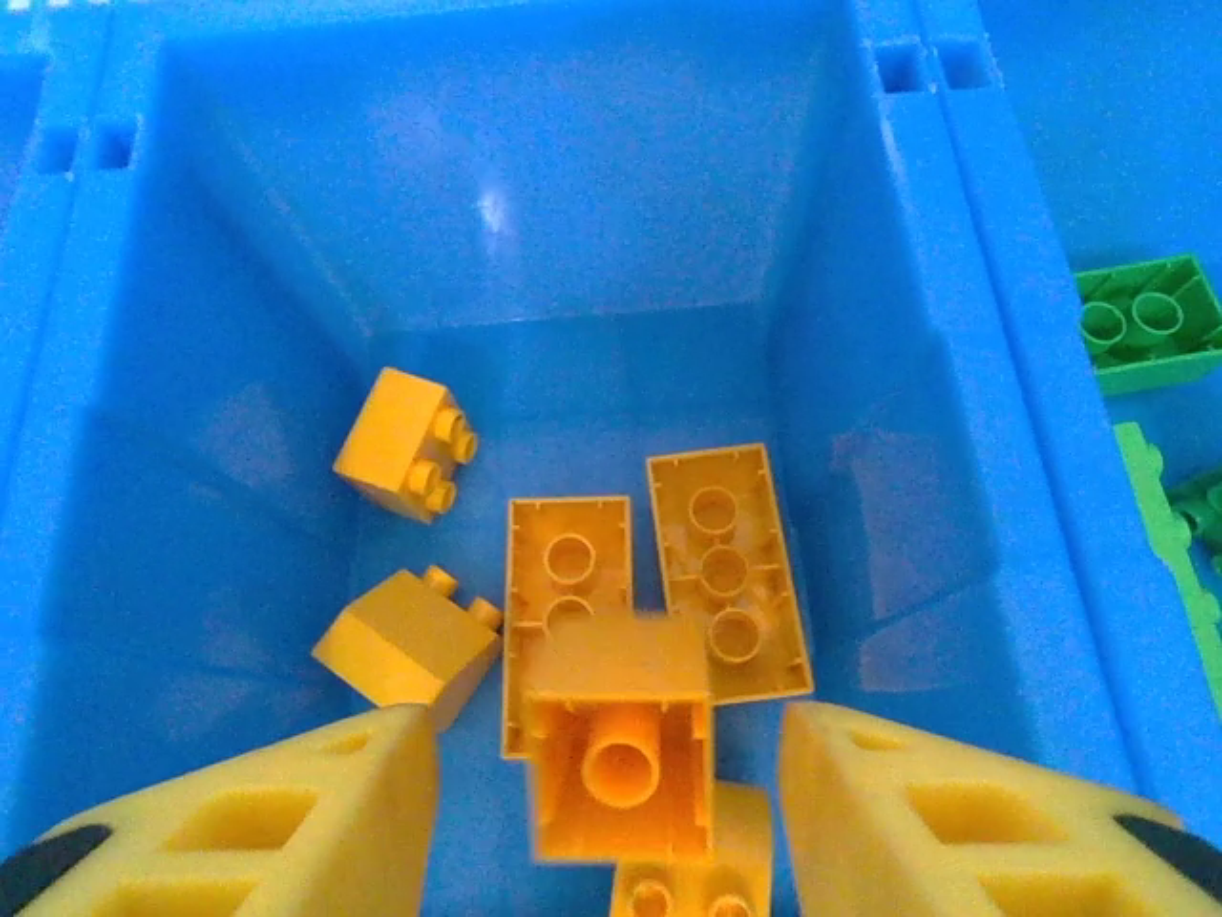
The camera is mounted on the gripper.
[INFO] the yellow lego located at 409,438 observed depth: 19.7 cm.
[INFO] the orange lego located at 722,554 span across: 3.1 cm.
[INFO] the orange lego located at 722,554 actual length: 6.4 cm.
